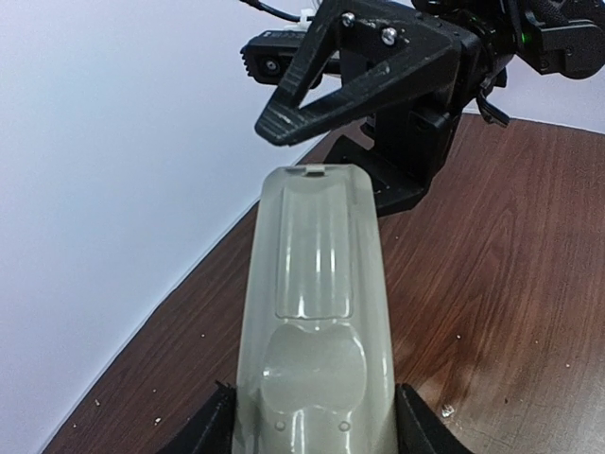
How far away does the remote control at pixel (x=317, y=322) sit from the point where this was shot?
Close to 93 mm.
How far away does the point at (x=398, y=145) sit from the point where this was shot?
Close to 172 mm.
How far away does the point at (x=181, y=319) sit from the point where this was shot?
Close to 454 mm.
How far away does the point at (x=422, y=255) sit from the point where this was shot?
Close to 376 mm.
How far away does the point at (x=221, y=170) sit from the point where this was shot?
Close to 565 mm.
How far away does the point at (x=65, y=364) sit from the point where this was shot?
Close to 408 mm.
